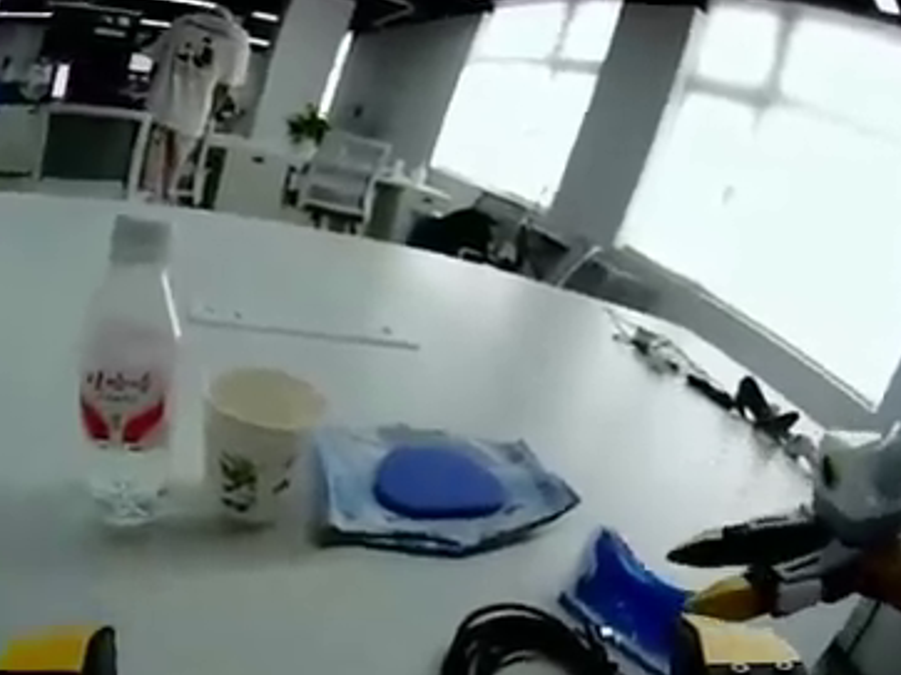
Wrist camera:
the paper cup physical width (centimetres):
5
the paper cup length (centimetres):
9
point-to-point distance the blue disc near x=421, y=479–the paper cup near x=262, y=414 (centimetres):
15
